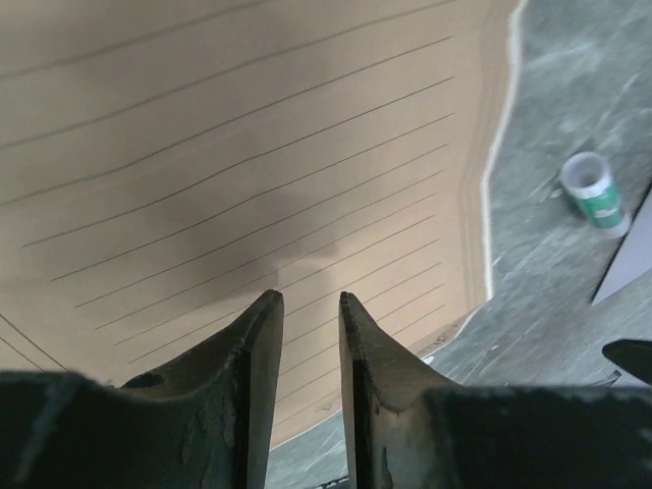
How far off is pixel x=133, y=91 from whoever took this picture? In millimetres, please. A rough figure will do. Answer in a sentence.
The depth is 97 mm.
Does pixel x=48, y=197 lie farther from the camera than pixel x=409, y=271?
No.
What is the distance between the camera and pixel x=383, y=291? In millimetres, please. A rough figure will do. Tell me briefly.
Looks like 198 mm.
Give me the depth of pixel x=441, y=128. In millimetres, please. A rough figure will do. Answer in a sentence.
It's roughly 152 mm from the lens.
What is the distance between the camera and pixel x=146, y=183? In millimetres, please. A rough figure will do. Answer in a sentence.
The depth is 112 mm.
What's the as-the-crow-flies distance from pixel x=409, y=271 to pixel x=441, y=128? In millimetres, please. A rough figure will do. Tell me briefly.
Close to 70 mm.
